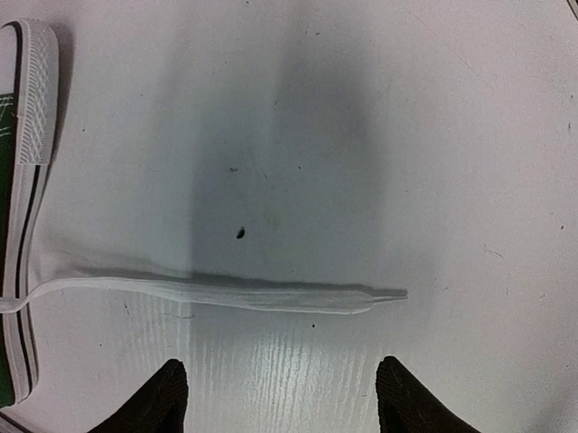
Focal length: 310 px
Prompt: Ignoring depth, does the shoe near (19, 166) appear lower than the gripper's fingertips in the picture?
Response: Nope

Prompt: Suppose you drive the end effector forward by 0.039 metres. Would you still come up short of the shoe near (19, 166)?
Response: Yep

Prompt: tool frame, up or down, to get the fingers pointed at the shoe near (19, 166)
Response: Up

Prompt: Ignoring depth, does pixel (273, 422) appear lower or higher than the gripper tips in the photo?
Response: Lower

